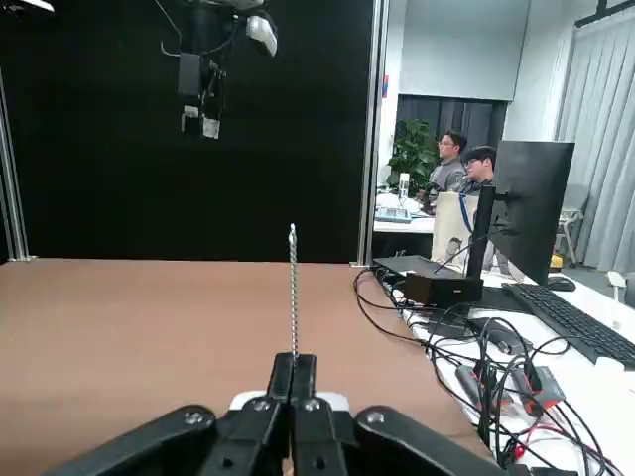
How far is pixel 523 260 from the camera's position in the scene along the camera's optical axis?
3.121 feet

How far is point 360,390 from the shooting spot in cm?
66.6

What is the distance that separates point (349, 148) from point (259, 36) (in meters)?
0.711

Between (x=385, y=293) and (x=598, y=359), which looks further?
(x=385, y=293)

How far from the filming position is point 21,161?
3.889 ft

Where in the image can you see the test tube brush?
[293,287]

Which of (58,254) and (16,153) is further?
(58,254)

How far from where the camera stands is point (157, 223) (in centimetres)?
127.1

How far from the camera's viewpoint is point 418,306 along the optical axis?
1.010 m

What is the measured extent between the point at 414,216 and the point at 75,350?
6.406 feet

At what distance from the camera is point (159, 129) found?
1.199 metres

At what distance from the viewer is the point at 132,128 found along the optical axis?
46.88 inches

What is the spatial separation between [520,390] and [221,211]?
3.216 feet

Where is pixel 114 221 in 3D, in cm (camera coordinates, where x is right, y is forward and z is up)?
(-67.2, 125.8, 5.9)

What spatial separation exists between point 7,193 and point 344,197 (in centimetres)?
106.5

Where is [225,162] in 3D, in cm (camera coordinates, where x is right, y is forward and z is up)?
(-30.1, 124.2, 25.1)

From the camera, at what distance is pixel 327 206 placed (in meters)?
1.305

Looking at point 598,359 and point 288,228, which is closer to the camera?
point 598,359
